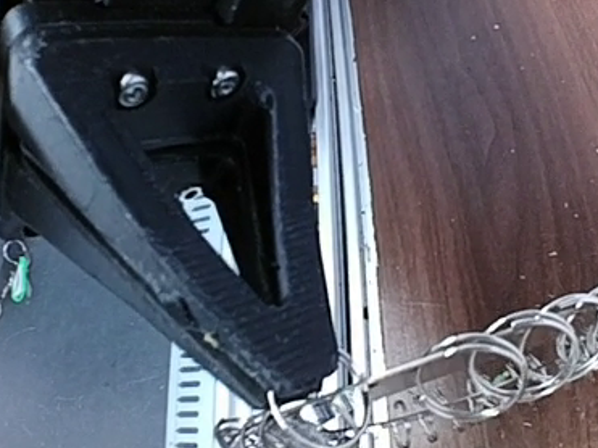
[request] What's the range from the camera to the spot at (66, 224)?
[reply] 10.5 cm.
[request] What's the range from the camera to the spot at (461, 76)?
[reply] 40.1 cm.
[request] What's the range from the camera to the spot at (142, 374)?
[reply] 39.1 cm.
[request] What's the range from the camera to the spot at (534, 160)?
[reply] 35.0 cm.
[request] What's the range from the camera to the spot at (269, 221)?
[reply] 11.3 cm.
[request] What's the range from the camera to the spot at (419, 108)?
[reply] 40.3 cm.
